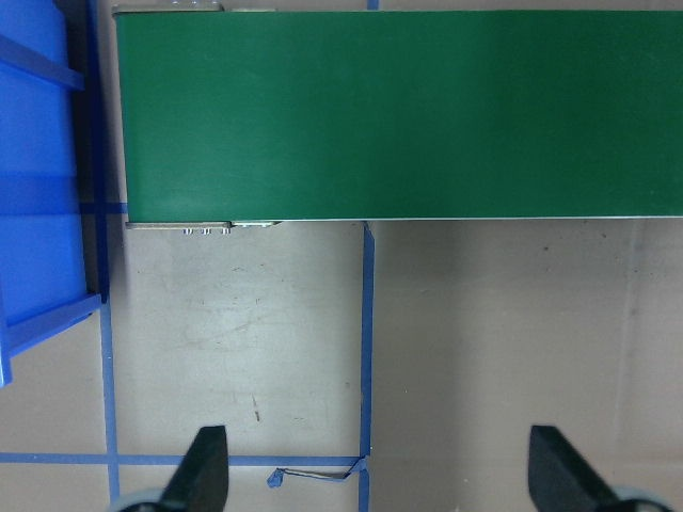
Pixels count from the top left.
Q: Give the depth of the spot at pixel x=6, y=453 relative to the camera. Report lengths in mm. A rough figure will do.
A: Approximately 472 mm.
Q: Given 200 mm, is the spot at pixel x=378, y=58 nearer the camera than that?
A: no
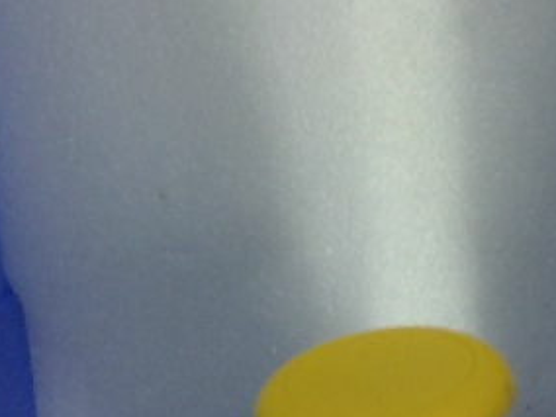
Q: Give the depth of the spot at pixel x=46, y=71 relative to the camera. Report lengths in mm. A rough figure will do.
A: Approximately 185 mm.
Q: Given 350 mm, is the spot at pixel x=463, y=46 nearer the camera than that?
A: yes
